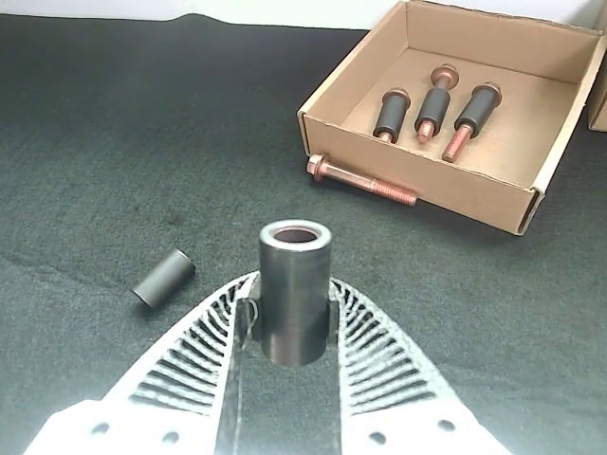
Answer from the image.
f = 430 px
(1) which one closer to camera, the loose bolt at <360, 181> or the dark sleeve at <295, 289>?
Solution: Going with the dark sleeve.
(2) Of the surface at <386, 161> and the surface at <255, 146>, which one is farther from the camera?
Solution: The surface at <255, 146> is deeper.
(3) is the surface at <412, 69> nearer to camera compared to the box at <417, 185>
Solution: no
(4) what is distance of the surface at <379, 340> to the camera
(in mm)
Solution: Its depth is about 98 millimeters.
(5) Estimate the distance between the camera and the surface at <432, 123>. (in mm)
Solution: Maybe 307 millimeters.
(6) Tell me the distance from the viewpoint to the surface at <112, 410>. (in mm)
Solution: Depth: 77 millimeters.
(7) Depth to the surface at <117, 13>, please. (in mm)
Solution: Approximately 498 millimeters.
